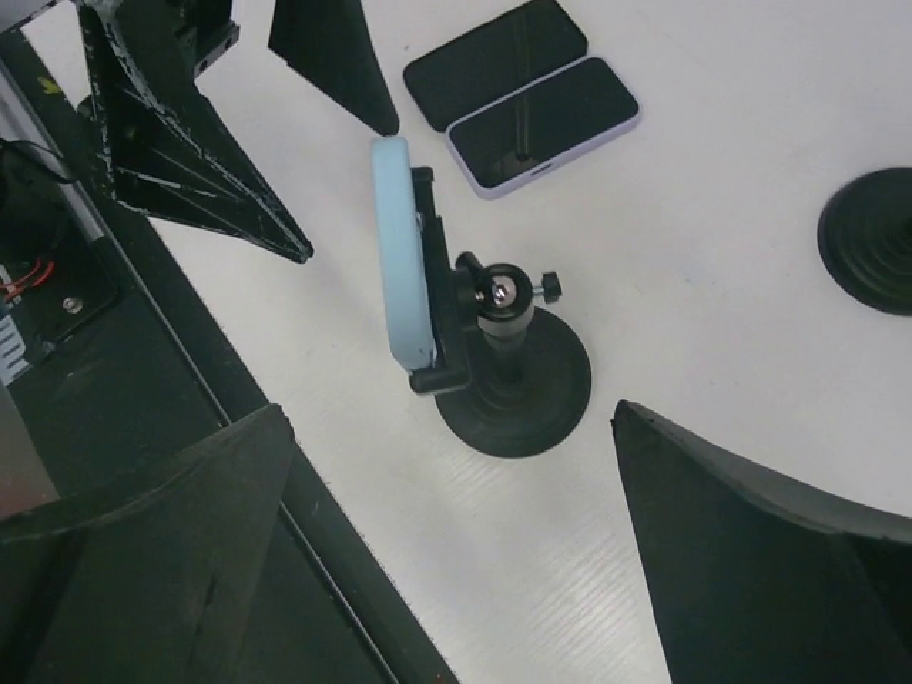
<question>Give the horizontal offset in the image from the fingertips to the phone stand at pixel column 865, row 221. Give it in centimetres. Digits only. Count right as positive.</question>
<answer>29.2</answer>
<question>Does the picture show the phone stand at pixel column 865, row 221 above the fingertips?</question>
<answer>yes</answer>
